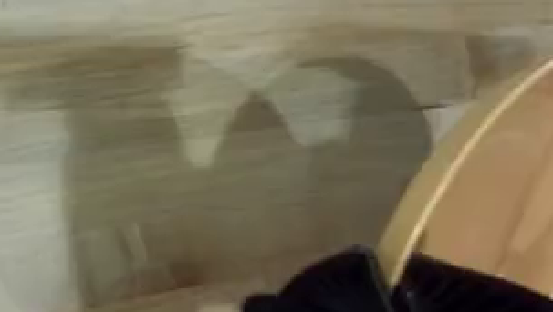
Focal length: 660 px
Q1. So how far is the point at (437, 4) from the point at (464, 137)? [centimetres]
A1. 29.8 centimetres

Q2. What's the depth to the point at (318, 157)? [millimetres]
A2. 439 millimetres

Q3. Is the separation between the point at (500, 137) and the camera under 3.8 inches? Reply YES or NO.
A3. NO

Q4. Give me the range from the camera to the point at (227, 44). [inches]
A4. 16.4 inches

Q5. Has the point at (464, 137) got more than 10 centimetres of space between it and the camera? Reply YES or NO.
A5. YES

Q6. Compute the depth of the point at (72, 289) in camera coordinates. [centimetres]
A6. 38.2 centimetres

